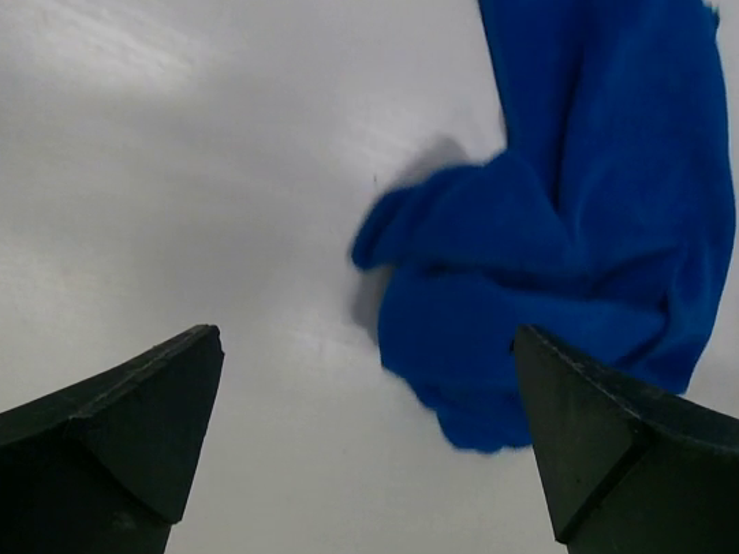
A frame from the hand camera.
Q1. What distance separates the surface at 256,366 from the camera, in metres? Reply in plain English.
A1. The surface at 256,366 lies at roughly 0.270 metres from the camera.

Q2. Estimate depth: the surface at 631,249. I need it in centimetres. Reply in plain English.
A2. The estimated depth of the surface at 631,249 from the camera is 30.8 centimetres.

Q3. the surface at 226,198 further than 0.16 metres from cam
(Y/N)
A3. Y.

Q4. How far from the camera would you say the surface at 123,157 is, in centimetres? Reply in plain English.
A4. From where the picture was taken, the surface at 123,157 is about 22.7 centimetres away.

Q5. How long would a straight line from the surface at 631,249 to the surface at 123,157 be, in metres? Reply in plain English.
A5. The actual distance between the surface at 631,249 and the surface at 123,157 is close to 0.273 metres.

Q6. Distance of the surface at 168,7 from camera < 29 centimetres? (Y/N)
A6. Y.

